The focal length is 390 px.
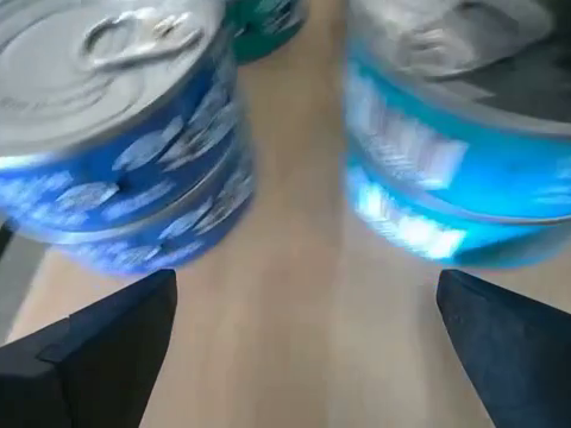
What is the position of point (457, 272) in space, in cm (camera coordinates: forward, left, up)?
(10.2, -4.5, -1.5)

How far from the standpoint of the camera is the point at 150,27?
0.10 m

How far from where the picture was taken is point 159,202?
0.10m

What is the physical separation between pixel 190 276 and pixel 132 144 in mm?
57

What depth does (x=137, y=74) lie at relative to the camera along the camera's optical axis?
0.294 ft

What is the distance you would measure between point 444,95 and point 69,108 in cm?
7.9

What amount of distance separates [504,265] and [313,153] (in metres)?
0.07

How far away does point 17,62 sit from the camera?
0.314 feet

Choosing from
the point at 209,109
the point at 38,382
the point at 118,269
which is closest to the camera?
the point at 38,382

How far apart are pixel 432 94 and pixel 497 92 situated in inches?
0.48

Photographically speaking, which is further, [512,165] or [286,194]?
[286,194]

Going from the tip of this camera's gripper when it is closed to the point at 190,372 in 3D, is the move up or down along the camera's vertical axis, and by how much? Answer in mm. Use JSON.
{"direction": "down", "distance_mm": 27}

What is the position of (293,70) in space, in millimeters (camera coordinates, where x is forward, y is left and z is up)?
(174, -3, 65)

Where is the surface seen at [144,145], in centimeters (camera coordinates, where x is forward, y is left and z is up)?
(8.5, 3.2, 1.5)

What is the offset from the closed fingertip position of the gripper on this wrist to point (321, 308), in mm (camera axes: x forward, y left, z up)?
(8, -4, -9)

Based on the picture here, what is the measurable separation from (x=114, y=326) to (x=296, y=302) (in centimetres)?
6.1

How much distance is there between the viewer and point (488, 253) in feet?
0.36

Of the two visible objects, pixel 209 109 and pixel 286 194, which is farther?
pixel 286 194

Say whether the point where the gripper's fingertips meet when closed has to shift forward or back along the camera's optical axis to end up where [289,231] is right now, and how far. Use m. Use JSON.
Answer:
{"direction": "forward", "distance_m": 0.024}

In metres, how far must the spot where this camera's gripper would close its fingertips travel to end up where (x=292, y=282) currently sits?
0.01

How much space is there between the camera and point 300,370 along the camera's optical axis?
0.11 meters

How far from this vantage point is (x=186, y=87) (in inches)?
3.46

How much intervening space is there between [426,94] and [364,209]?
5.6cm

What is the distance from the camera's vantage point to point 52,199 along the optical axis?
8.5 cm

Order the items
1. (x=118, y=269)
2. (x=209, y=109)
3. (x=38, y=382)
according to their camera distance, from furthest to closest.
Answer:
(x=118, y=269) > (x=209, y=109) > (x=38, y=382)

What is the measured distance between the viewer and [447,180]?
8.6cm
